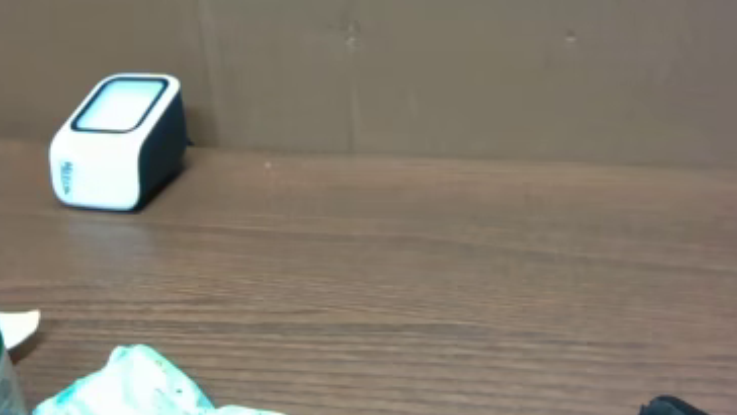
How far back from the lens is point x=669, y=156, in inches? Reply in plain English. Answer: The estimated depth of point x=669, y=156 from the camera is 23.5 inches.
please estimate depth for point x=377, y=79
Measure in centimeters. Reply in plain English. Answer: Measured from the camera, point x=377, y=79 is 61.9 centimeters away.
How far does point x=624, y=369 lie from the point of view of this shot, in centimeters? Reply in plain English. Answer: The camera is separated from point x=624, y=369 by 37.3 centimeters.
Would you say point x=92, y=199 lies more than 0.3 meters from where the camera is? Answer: Yes.
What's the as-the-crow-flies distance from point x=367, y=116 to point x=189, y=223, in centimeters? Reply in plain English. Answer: The estimated distance from point x=189, y=223 to point x=367, y=116 is 20.5 centimeters.
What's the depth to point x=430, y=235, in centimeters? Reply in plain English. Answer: From where the picture was taken, point x=430, y=235 is about 50.8 centimeters away.
